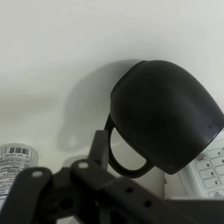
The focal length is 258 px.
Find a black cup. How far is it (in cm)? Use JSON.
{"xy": [163, 111], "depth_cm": 24.0}
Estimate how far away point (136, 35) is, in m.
0.282
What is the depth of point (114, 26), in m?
0.272
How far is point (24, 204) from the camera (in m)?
0.092
